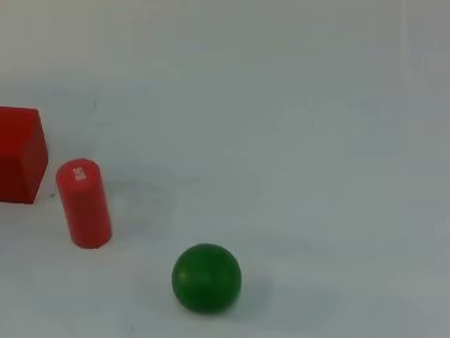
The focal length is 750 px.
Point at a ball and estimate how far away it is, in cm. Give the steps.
Location: (207, 274)
Endpoints: (172, 278), (240, 278)
Span in pixels = 240 − 172 = 68 px
Actual span ≈ 4.1 cm
Distance = focal length × actual span / span in pixels = 750 × 4.1 / 68 = 45.2 cm
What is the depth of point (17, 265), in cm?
49.7
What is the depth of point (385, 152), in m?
0.551
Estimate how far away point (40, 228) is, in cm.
51.8
